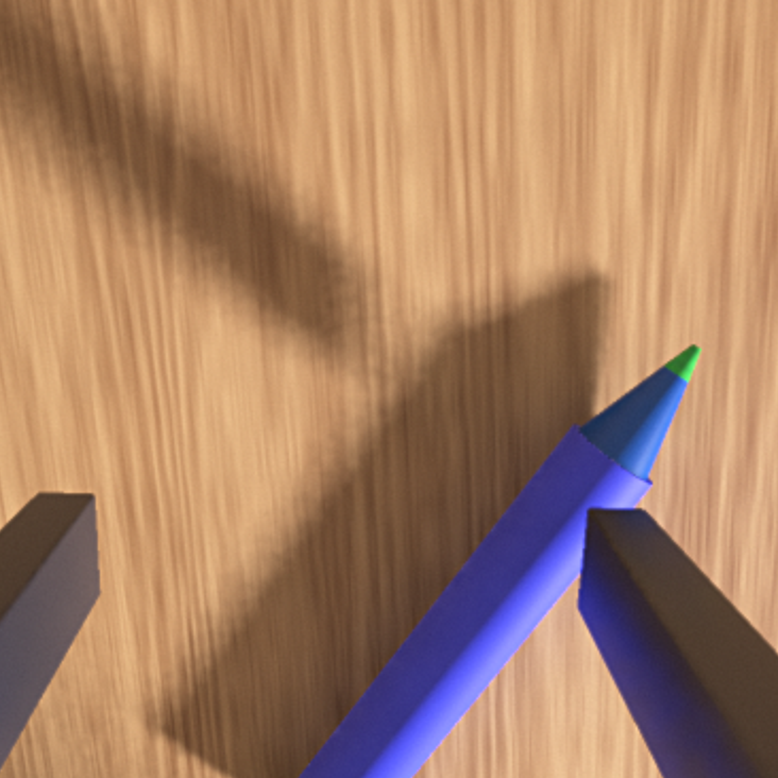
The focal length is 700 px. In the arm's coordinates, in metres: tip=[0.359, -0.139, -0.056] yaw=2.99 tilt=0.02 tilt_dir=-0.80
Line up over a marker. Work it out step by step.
Marker: pixel (492, 600)
Where the gripper would land: (343, 482)
Gap right in the picture ≈ 0.028 m
Gap up in the picture ≈ -0.014 m
Picture right, in the arm's axes = (cos(yaw), sin(yaw)) = (cos(2.99), sin(2.99)) = (-0.989, 0.151)
Picture up, in the arm's axes = (-sin(yaw), cos(yaw)) = (-0.151, -0.989)
Move = gap right * picture right + gap up * picture up = 0.028 * (-0.989, 0.151) + (-0.014) * (-0.151, -0.989) = (-0.026, 0.018) m
New position = tip + move = (0.359, -0.139) + (-0.026, 0.018) = (0.333, -0.121) m
Length of the move = sqrt((-0.026)^2 + 0.018^2) = 0.032 m
Lined up already (within 0.02 m)? 0.032 >= 0.02, so no
